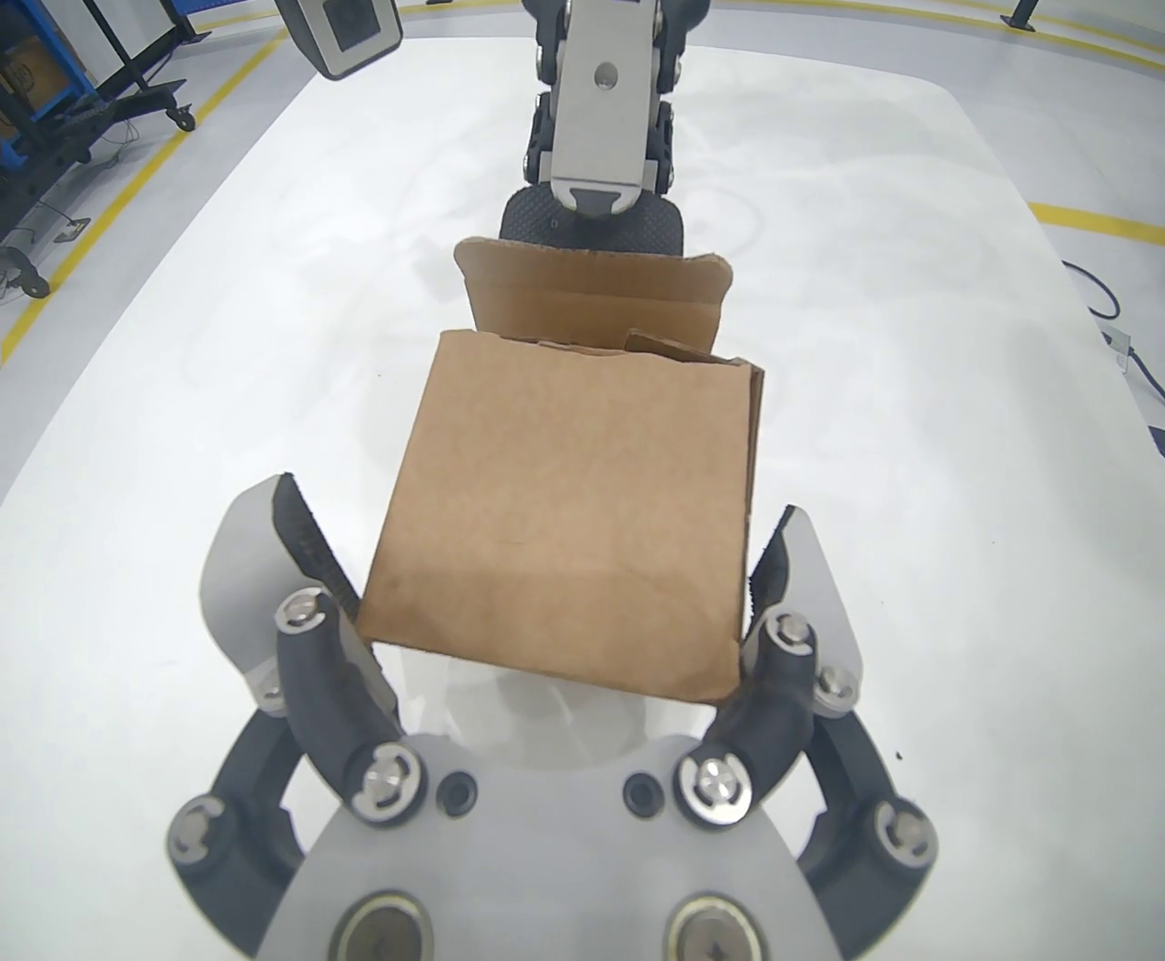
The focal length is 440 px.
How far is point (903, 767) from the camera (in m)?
0.143
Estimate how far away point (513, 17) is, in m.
1.879
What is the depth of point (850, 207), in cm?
27.7
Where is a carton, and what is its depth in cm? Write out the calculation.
Pixel: (583, 456)
Edge pixels: (414, 422), (750, 489)
Apparent size = √((750 - 414)² + (489 - 422)²) = 343 px
Actual size ≈ 8.3 cm
Distance from the camera = focal length × actual size / apparent size = 440 × 8.3 / 343 = 10.6 cm
